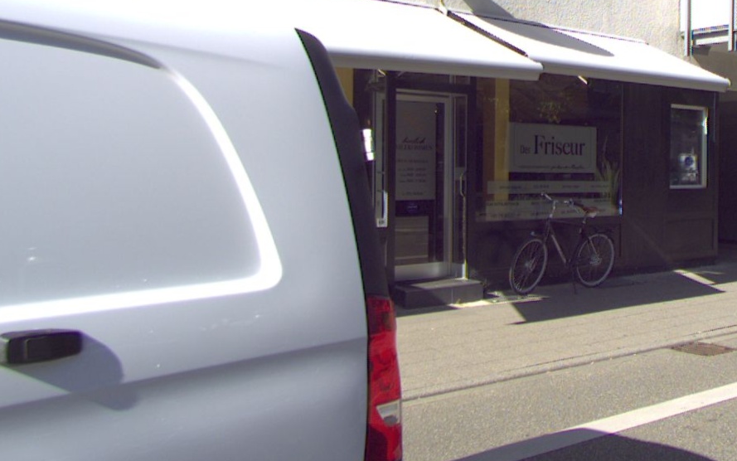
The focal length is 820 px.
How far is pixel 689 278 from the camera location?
10662mm

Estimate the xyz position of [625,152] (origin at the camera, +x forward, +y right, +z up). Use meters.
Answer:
(10.88, 3.56, 1.01)

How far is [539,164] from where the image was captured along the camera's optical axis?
1000 centimetres

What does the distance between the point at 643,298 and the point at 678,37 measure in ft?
13.7

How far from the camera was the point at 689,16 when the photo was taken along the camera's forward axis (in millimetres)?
11083

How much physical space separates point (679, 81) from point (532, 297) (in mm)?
2976

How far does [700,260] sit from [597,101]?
3.01 metres

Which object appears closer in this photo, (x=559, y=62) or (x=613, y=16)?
(x=559, y=62)

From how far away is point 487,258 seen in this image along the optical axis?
31.8ft

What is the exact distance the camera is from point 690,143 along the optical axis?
38.7 feet

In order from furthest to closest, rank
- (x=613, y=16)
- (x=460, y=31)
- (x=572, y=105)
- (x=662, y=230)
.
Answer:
(x=572, y=105)
(x=662, y=230)
(x=613, y=16)
(x=460, y=31)

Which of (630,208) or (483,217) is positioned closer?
(483,217)

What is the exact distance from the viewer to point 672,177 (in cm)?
1134

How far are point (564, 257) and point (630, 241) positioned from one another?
1612 mm

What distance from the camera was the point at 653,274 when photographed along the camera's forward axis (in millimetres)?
10985

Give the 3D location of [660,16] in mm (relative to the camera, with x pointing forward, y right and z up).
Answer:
(11052, 4170, 2908)

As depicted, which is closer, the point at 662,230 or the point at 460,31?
the point at 460,31

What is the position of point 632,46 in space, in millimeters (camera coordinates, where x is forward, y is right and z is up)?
(9897, 3347, 2238)

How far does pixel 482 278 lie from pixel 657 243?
3.18 meters

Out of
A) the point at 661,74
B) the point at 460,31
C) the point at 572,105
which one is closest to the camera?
the point at 460,31

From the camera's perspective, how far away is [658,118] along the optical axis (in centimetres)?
1118

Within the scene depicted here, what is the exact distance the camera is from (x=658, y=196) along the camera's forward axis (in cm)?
1117

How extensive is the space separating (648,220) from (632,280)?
122 cm
